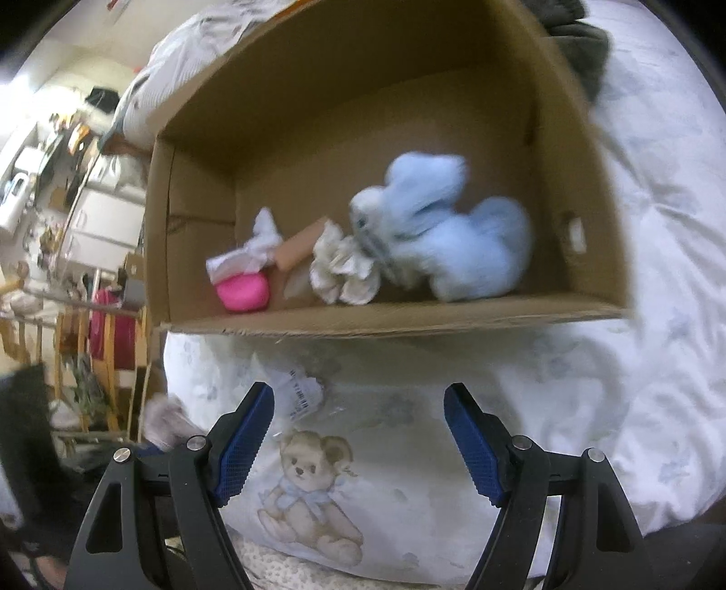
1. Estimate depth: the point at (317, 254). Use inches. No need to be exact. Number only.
7
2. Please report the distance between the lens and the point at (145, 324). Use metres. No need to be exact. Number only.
1.16
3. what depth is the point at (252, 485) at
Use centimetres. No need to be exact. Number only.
22
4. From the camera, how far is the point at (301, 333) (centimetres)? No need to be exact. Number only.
10
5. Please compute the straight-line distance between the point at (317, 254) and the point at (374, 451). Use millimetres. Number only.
135
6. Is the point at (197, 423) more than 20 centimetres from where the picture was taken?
yes
